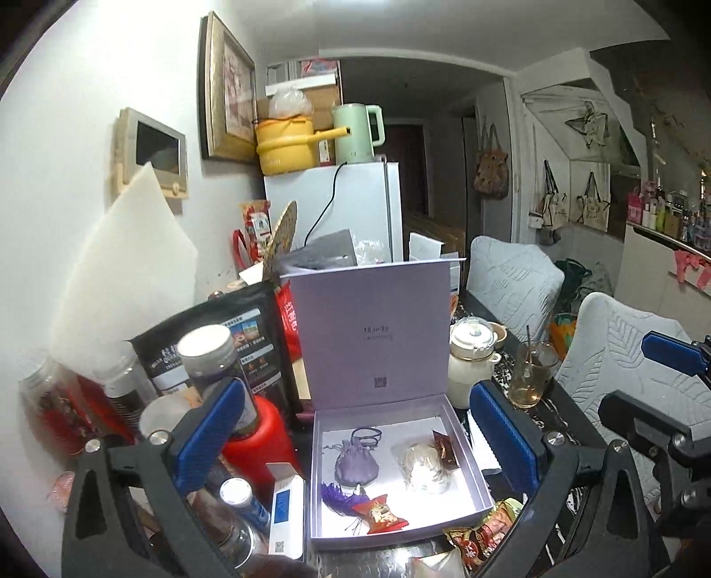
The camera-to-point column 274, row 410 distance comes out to 31 centimetres.
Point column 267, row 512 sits 23 centimetres from the camera.
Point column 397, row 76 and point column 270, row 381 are 233 centimetres apart.
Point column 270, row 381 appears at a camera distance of 38 centimetres.
